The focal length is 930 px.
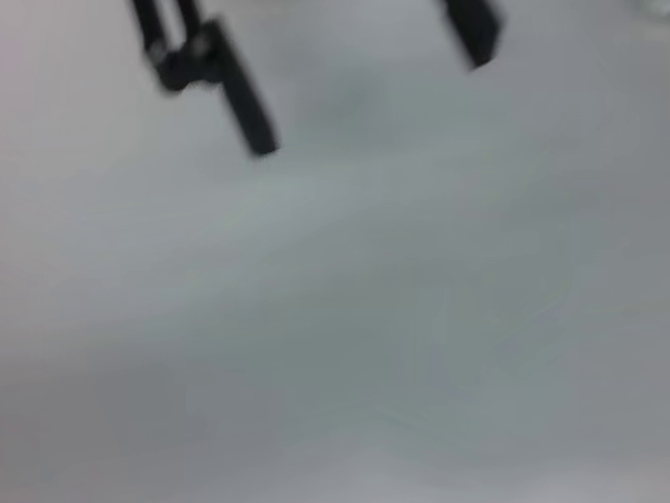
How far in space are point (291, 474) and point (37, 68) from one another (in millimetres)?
207

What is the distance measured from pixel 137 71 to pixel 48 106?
0.038 metres

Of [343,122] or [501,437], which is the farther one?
[343,122]

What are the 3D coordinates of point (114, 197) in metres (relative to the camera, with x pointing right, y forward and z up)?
(-0.084, 0.364, 0.021)

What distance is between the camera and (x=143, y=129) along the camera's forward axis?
0.376 m

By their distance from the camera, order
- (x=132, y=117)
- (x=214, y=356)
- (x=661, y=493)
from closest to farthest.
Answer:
(x=661, y=493) < (x=214, y=356) < (x=132, y=117)

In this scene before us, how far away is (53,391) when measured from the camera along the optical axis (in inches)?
13.03

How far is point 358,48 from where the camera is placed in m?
0.378

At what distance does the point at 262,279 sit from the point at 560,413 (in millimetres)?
115

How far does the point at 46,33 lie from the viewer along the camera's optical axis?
40.7cm

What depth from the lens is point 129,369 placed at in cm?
33.0

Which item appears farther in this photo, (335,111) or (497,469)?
(335,111)

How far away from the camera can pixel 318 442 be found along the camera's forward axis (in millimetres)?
307

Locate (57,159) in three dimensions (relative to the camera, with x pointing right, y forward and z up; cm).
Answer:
(-10.8, 37.6, 3.6)

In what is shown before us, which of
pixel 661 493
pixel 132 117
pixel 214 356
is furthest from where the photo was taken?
pixel 132 117

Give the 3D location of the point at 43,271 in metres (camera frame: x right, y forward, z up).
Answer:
(-0.107, 0.354, -0.007)

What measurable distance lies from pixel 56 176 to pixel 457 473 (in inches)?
7.65

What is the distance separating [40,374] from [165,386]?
4.6 cm

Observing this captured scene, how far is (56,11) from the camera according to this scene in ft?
1.350

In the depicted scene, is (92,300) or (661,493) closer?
(661,493)

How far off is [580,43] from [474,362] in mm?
138

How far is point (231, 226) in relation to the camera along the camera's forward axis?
13.76 inches

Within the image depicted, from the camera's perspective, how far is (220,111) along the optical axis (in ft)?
1.228
